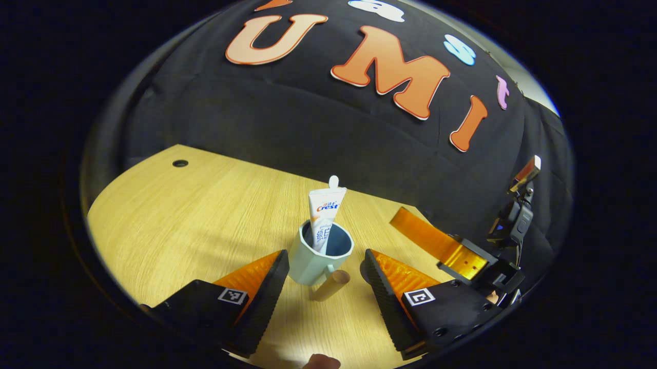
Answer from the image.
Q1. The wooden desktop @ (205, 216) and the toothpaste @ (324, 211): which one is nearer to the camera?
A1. It's the toothpaste.

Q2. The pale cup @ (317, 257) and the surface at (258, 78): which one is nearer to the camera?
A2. It's the pale cup @ (317, 257).

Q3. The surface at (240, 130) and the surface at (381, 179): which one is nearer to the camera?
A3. It's the surface at (240, 130).

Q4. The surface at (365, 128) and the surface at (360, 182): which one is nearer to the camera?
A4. It's the surface at (365, 128).

